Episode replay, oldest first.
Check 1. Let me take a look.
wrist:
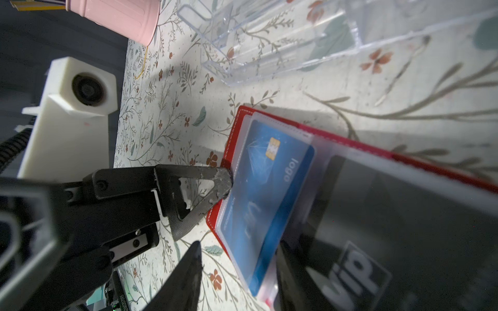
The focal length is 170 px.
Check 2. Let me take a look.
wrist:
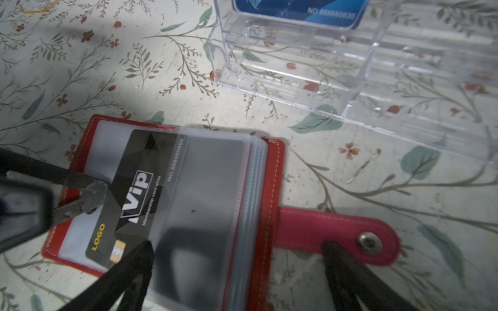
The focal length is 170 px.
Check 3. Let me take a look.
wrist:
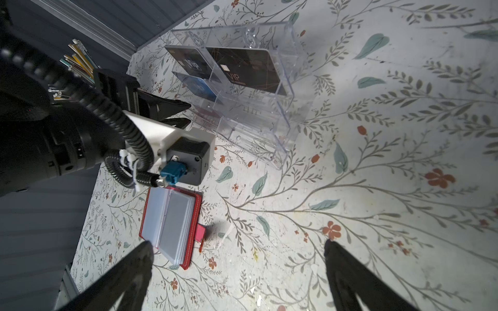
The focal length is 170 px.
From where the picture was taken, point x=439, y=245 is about 12.9 cm away.
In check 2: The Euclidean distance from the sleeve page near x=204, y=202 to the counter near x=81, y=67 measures 20.4 cm.
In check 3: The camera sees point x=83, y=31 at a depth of 56.3 cm.
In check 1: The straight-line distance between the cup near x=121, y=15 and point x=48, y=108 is 26.9 cm.
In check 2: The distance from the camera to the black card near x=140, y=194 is 11.1 cm.
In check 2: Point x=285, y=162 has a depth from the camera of 11.6 cm.
